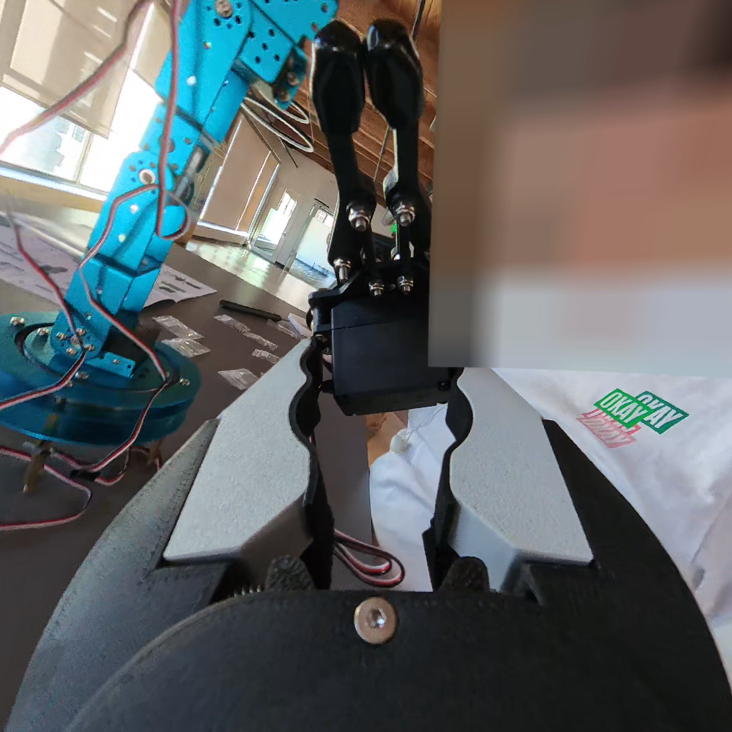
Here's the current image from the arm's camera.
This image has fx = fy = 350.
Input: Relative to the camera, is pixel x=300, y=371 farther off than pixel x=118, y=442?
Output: No.
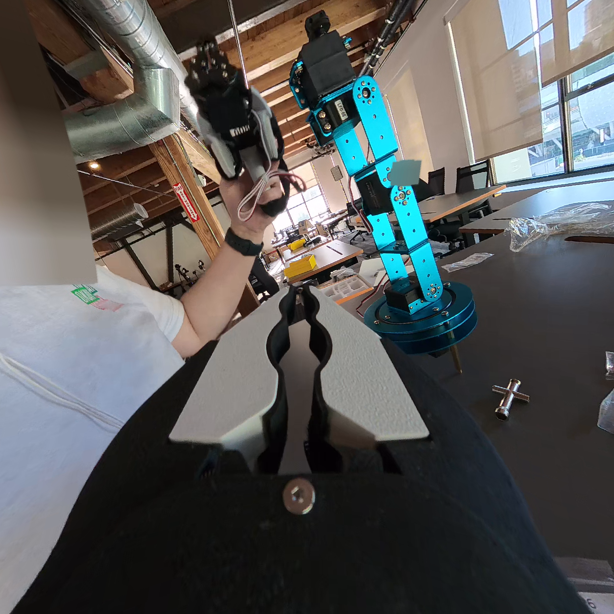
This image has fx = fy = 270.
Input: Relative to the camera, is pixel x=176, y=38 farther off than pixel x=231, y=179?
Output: Yes.
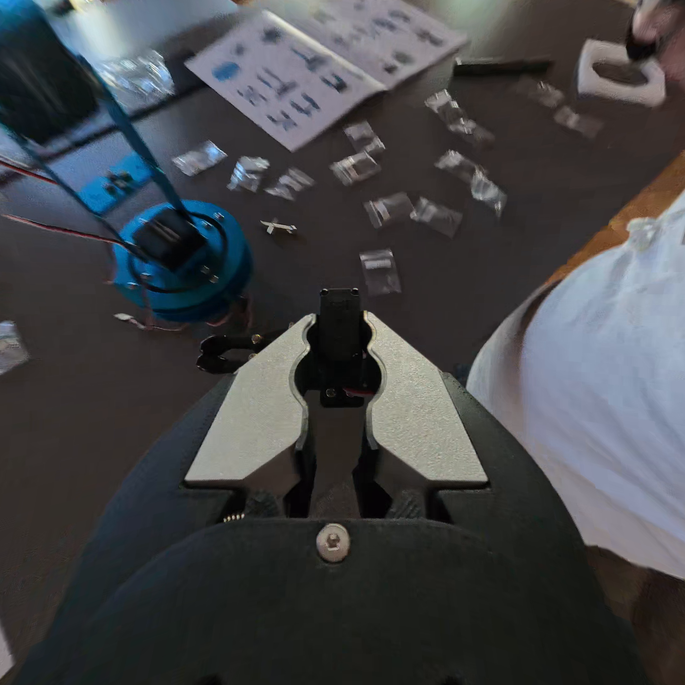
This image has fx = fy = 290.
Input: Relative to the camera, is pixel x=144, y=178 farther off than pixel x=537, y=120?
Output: No.
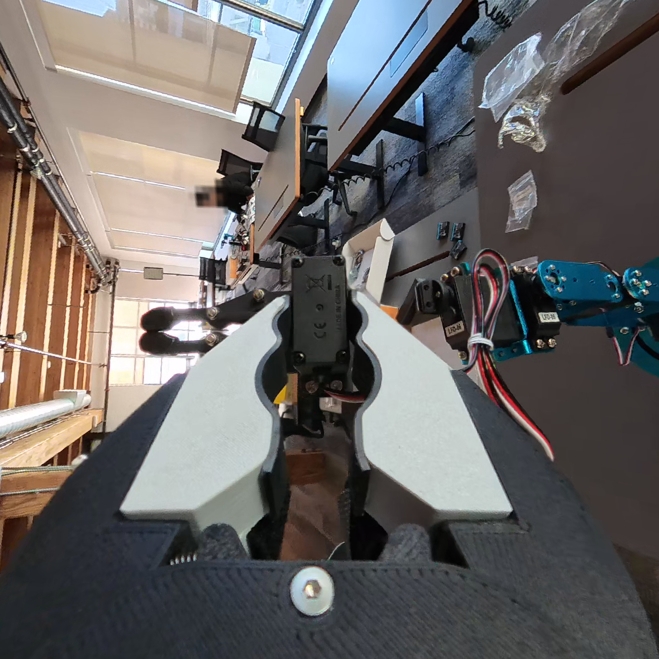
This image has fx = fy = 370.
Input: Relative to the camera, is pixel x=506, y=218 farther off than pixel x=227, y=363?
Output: Yes.
